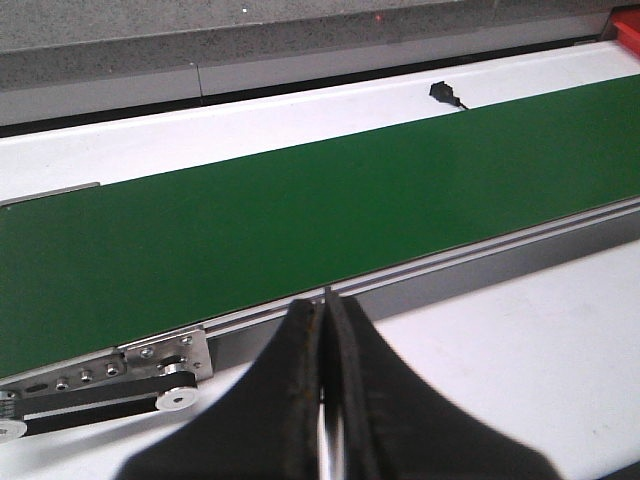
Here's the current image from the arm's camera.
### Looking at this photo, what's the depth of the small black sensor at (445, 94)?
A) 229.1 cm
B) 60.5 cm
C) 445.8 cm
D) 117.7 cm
B

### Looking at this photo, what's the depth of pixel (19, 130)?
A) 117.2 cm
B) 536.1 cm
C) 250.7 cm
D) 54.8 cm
D

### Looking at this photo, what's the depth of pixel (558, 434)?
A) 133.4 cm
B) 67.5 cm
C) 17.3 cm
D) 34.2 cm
D

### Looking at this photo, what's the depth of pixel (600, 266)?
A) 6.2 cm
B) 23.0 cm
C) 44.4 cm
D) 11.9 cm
C

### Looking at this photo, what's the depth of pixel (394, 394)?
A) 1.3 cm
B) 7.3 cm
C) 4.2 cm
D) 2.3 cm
B

